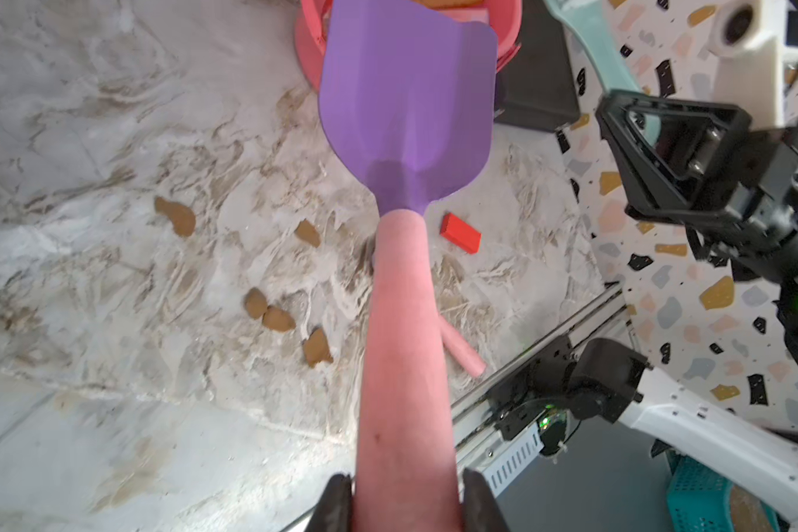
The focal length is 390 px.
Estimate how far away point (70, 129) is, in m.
0.32
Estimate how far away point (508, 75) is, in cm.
57.4
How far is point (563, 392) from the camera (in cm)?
52.1
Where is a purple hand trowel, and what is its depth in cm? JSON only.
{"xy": [405, 99], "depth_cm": 15.4}
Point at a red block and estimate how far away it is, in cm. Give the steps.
Pixel: (456, 231)
Endpoints: (442, 221), (479, 245)
Size in the image = √((479 - 442)² + (245 - 221)²) = 44 px
Actual size ≈ 6.3 cm
Depth = focal length · actual size / size in the image = 390 · 6.3 / 44 = 55.8 cm
